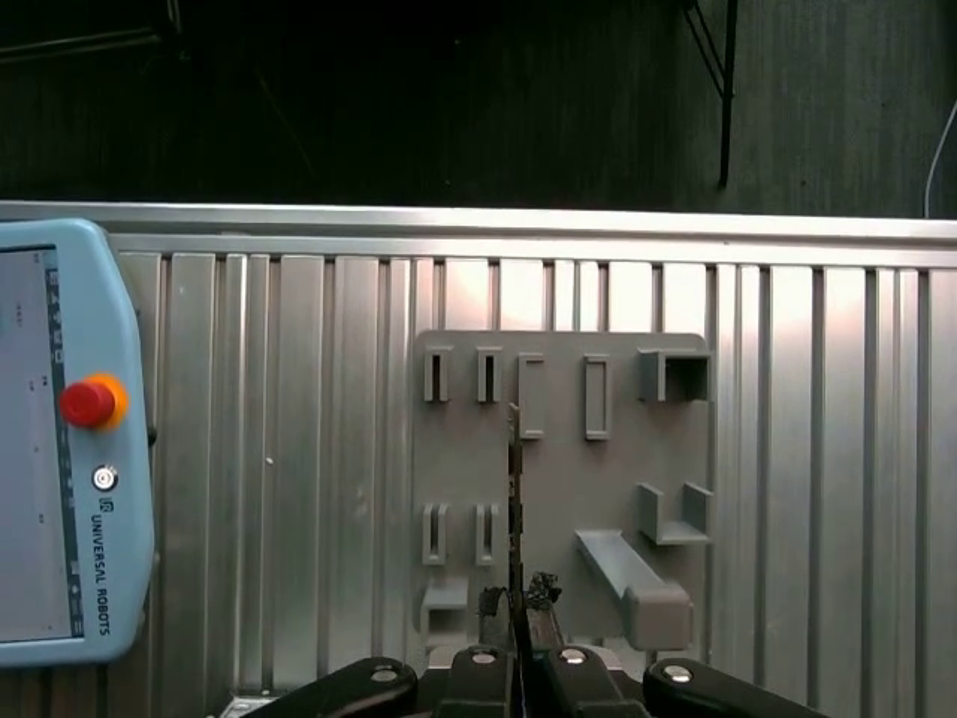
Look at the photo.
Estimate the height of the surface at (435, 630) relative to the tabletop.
3.4cm
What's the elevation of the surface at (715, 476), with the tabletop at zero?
0.0cm
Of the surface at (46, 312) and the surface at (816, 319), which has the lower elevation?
The surface at (816, 319)
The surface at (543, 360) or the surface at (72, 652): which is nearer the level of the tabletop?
The surface at (543, 360)
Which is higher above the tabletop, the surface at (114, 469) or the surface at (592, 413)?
The surface at (114, 469)
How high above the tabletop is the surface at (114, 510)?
3.9cm
